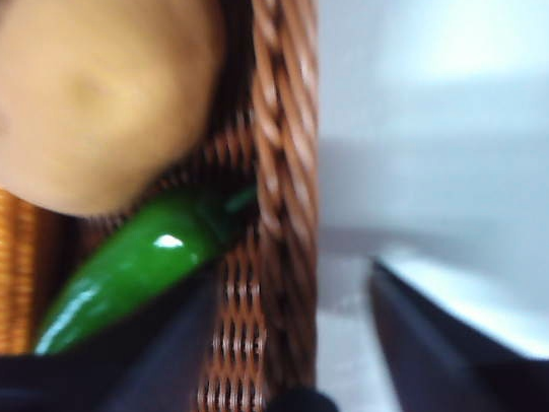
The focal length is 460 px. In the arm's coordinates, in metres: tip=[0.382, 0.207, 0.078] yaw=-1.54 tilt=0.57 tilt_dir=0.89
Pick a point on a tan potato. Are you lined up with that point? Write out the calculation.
Tan potato: pixel (99, 58)
Where the gripper would land: (297, 291)
Offset right in the picture ≈ -0.041 m
Offset up in the picture ≈ 0.059 m
Picture right, in the arm's axes = (cos(yaw), sin(yaw)) = (cos(-1.54), sin(-1.54)) = (0.031, -1.000)
Picture up, in the arm's axes = (-sin(yaw), cos(yaw)) = (1.000, 0.031)
Move = offset right × picture right + offset up × picture up = -0.041 × (0.031, -1.000) + 0.059 × (1.000, 0.031) = (0.058, 0.043) m
New position = tip + move = (0.382, 0.207) + (0.058, 0.043) = (0.440, 0.250) m
Distance to move = √(0.058² + 0.043²) = 0.072 m
Lined up (within 0.02 m)? 0.072 ≥ 0.02, so no
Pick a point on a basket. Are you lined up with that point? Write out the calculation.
Basket: pixel (262, 139)
Where the gripper would land: (297, 291)
Offset right in the picture ≈ -0.005 m
Offset up in the picture ≈ 0.040 m
Picture right, in the arm's axes = (cos(yaw), sin(yaw)) = (cos(-1.54), sin(-1.54)) = (0.031, -1.000)
Picture up, in the arm's axes = (-sin(yaw), cos(yaw)) = (1.000, 0.031)
Move = offset right × picture right + offset up × picture up = -0.005 × (0.031, -1.000) + 0.040 × (1.000, 0.031) = (0.040, 0.006) m
New position = tip + move = (0.382, 0.207) + (0.040, 0.006) = (0.422, 0.213) m
Distance to move = √(0.040² + 0.006²) = 0.040 m
Lined up (within 0.02 m)? 0.040 ≥ 0.02, so no
